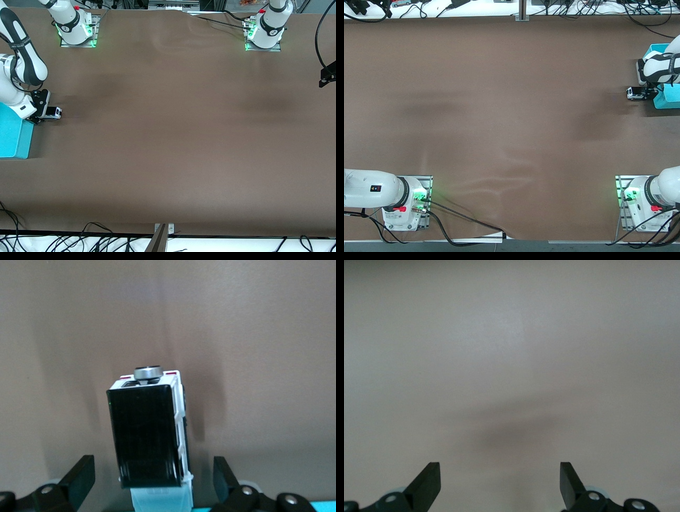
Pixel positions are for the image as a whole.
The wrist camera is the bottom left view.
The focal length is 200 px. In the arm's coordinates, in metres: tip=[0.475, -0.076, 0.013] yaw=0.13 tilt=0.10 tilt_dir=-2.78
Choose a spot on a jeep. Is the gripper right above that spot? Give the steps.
Jeep: at (149, 436)
Spot straight below the gripper: (155, 460)
Offset right in the picture ≈ 0.004 m
Offset up in the picture ≈ 0.038 m
Picture right, in the arm's axes = (cos(yaw), sin(yaw)) = (cos(0.13), sin(0.13)) = (0.992, 0.130)
Picture up, in the arm's axes = (-sin(yaw), cos(yaw)) = (-0.130, 0.992)
Move = offset right × picture right + offset up × picture up = 0.004 × (0.992, 0.130) + 0.038 × (-0.130, 0.992) = (-0.001, 0.038) m
Goal = tip + move = (0.475, -0.076) + (-0.001, 0.038) = (0.474, -0.038) m
Distance to move = √((-0.001)² + 0.038²) = 0.038 m
Lined up (within 0.02 m)? 0.038 ≥ 0.02, so no
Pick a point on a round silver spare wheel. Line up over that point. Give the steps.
Round silver spare wheel: at (148, 373)
Spot straight below the gripper: (155, 460)
Offset right in the picture ≈ 0.003 m
Offset up in the picture ≈ 0.073 m
Picture right, in the arm's axes = (cos(yaw), sin(yaw)) = (cos(0.13), sin(0.13)) = (0.992, 0.130)
Picture up, in the arm's axes = (-sin(yaw), cos(yaw)) = (-0.130, 0.992)
Move = offset right × picture right + offset up × picture up = 0.003 × (0.992, 0.130) + 0.073 × (-0.130, 0.992) = (-0.007, 0.073) m
Goal = tip + move = (0.475, -0.076) + (-0.007, 0.073) = (0.468, -0.003) m
Distance to move = √((-0.007)² + 0.073²) = 0.073 m
Lined up to begin with (within 0.02 m)? 0.073 ≥ 0.02, so no
